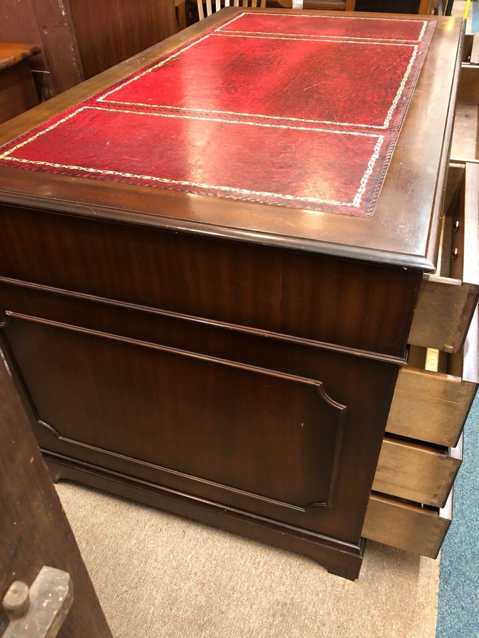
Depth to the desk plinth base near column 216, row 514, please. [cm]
193.6 cm
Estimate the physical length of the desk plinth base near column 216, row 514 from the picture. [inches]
29.9 in
